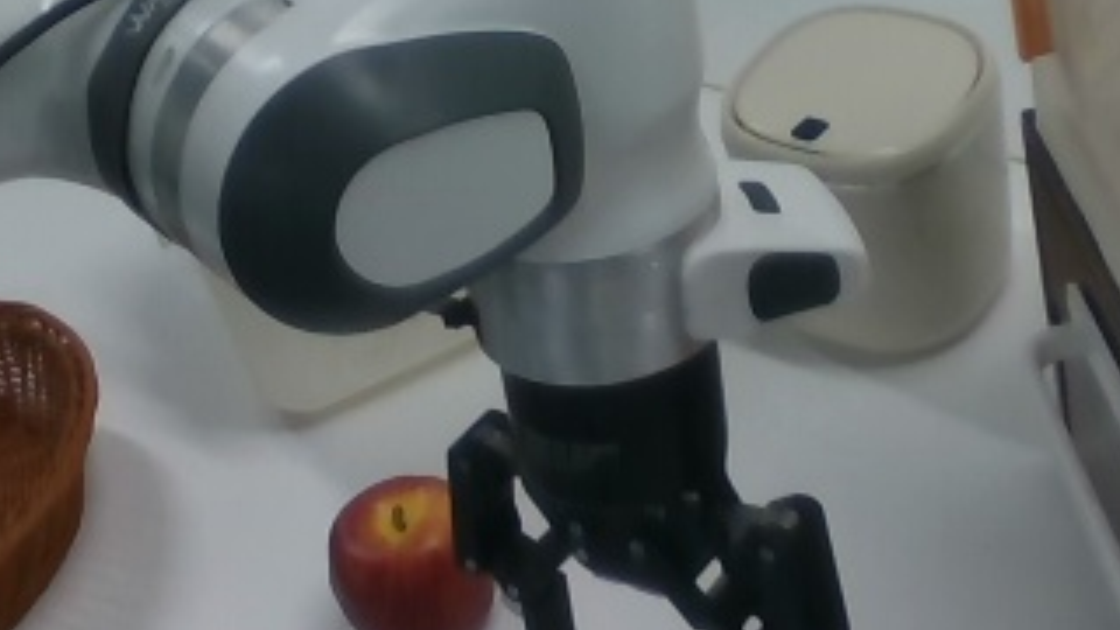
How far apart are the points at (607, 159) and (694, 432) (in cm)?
11.6
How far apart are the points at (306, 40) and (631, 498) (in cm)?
21.0
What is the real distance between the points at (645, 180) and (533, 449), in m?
0.114
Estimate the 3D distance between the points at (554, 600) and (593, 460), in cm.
12.7
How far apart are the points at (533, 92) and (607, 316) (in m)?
0.096
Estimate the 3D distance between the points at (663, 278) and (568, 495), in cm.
9.2
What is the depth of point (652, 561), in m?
0.725
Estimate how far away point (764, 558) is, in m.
0.703
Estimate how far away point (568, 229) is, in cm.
65.2
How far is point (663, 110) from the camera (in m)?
0.647
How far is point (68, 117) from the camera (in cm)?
66.1
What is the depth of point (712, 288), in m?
0.675
